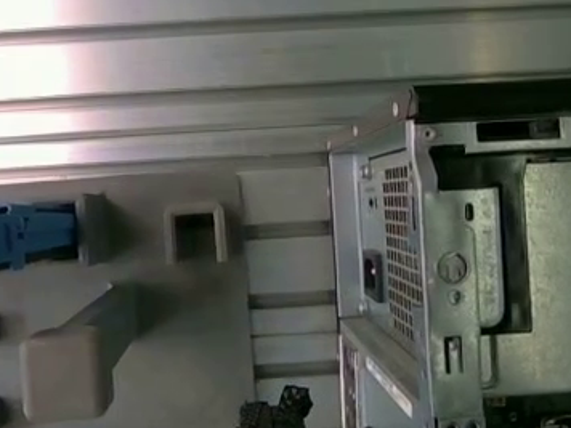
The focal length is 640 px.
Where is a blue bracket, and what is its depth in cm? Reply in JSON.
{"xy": [4, 236], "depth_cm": 21.2}
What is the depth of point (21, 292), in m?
0.353
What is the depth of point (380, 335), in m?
0.304
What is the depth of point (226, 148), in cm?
36.5
